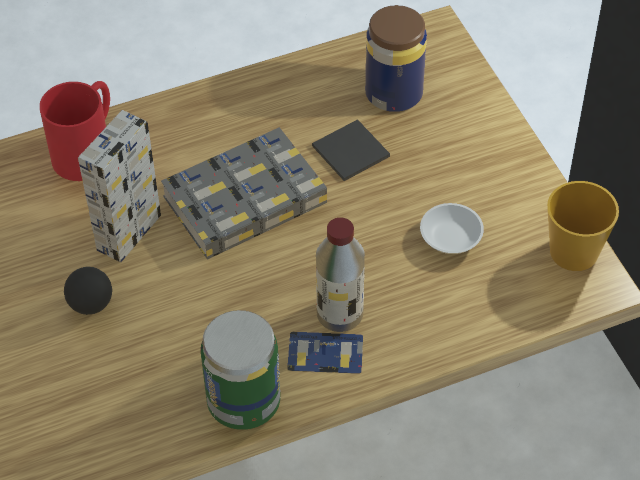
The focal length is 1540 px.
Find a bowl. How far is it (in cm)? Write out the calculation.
Position in the image: (451, 228)
Edges: (420, 228), (483, 228)
Size in pixels = 483 - 420 = 63 px
Real size: about 7.7 cm
Depth = focal length * real size / size in pixels = 1540 * 7.7 / 63 = 188.2 cm
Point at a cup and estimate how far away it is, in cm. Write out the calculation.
Position in the image: (580, 217)
Edges: (556, 262), (595, 184)
Size in pixels = sqrt((595 - 556)^2 + (262 - 184)^2) = 87 px
Real size: about 10.4 cm
Depth = focal length * real size / size in pixels = 1540 * 10.4 / 87 = 184.1 cm
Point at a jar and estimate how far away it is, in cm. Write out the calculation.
Position in the image: (241, 369)
Edges: (203, 374), (278, 365)
Size in pixels = sqrt((278 - 203)^2 + (374 - 365)^2) = 76 px
Real size: about 8.2 cm
Depth = focal length * real size / size in pixels = 1540 * 8.2 / 76 = 166.2 cm
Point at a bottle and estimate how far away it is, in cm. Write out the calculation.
Position in the image: (340, 277)
Edges: (316, 274), (363, 274)
Size in pixels = 363 - 316 = 47 px
Real size: about 5.3 cm
Depth = focal length * real size / size in pixels = 1540 * 5.3 / 47 = 173.7 cm
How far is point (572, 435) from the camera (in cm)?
255.6
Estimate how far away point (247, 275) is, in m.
1.861
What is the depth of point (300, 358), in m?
1.786
